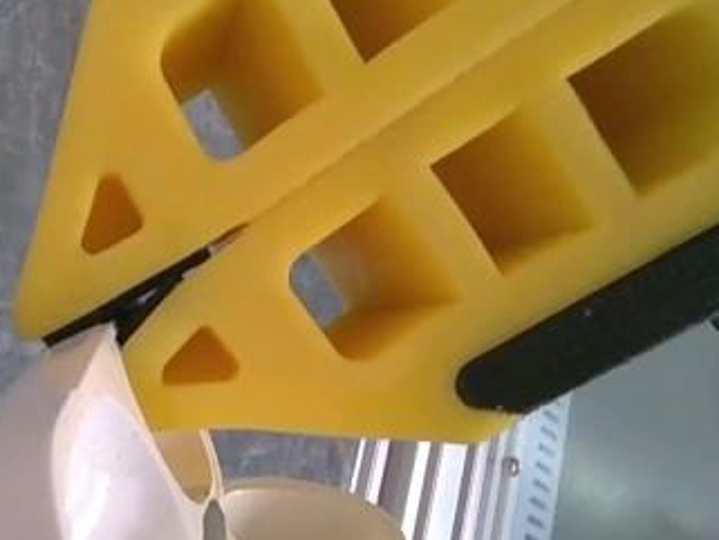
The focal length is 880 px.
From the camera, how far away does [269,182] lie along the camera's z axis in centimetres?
6.7

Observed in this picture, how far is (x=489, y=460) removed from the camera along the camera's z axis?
0.486m

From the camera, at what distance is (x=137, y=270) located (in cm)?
6.8

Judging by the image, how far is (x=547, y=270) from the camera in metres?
0.067

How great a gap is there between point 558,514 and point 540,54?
1.659 feet

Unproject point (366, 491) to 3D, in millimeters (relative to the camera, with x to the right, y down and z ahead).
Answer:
(3, 106, 412)

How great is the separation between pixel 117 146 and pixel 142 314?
1.3 centimetres

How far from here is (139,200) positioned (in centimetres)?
6.8

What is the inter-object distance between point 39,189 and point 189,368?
0.874ft

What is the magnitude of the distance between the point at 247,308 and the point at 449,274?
0.016m

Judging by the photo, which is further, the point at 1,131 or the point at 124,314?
the point at 1,131

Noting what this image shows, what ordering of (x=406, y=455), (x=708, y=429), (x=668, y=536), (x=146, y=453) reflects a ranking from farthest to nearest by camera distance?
(x=708, y=429) > (x=668, y=536) > (x=406, y=455) > (x=146, y=453)

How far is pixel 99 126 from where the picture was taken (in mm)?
67

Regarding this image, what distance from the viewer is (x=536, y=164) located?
68 mm

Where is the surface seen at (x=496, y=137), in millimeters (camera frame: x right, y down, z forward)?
(10, -10, 71)

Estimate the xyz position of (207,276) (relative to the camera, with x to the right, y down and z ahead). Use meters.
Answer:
(-0.012, 0.001, 0.069)

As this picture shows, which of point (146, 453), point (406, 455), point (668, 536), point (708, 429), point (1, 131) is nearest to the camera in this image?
point (146, 453)

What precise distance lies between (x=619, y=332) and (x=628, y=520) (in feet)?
1.881

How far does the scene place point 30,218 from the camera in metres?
0.310

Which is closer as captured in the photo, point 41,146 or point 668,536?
point 41,146

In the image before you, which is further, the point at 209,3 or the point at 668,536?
the point at 668,536

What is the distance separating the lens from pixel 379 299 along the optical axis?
8.3cm

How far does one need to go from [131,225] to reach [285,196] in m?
0.014
